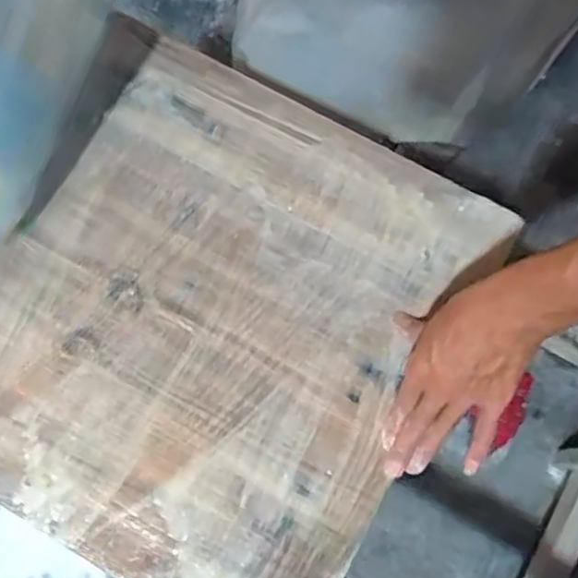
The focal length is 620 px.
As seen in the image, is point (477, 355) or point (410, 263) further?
point (410, 263)

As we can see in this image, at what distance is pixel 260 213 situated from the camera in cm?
66.1

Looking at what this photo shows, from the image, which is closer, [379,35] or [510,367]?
[510,367]

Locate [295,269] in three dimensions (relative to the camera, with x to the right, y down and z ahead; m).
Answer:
(0.004, -0.019, 0.650)

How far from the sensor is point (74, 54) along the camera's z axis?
0.544m

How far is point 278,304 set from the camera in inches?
24.93

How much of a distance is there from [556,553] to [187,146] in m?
0.858

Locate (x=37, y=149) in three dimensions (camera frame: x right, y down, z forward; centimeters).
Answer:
(-24.2, -13.4, 57.0)

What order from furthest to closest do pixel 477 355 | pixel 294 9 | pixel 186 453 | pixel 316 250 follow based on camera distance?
pixel 294 9, pixel 316 250, pixel 186 453, pixel 477 355

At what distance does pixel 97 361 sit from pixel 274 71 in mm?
502

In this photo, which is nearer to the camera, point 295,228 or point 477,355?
point 477,355

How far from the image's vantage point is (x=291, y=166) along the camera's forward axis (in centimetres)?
68.3

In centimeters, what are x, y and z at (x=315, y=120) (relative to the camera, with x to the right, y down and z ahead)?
(2.4, -18.4, 70.4)

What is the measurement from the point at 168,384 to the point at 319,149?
305mm

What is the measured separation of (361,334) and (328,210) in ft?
0.459

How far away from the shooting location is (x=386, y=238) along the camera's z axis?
26.40 inches

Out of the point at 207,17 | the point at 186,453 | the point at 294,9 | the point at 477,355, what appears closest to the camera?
the point at 477,355

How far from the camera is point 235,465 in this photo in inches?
22.84

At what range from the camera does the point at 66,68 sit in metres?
0.545

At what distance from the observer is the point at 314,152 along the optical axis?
0.693m

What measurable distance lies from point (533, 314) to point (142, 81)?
18.22 inches

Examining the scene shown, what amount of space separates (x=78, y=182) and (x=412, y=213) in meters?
0.354

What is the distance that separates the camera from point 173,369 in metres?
0.598
